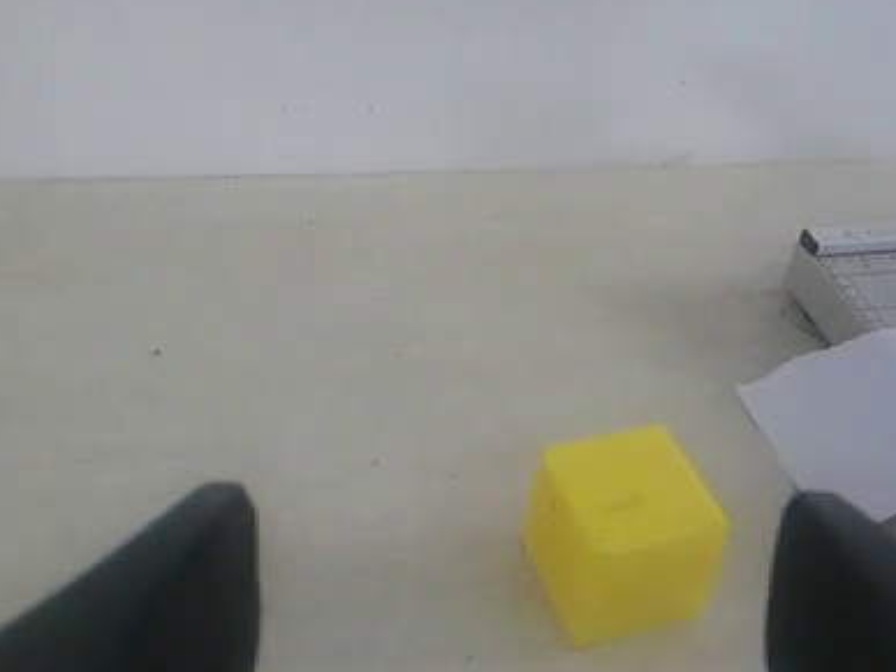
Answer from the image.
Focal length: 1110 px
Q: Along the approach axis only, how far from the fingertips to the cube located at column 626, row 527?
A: Approx. 28.4 cm
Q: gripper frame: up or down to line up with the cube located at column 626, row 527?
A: Down
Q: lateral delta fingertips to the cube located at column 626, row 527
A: Right 4.6 cm
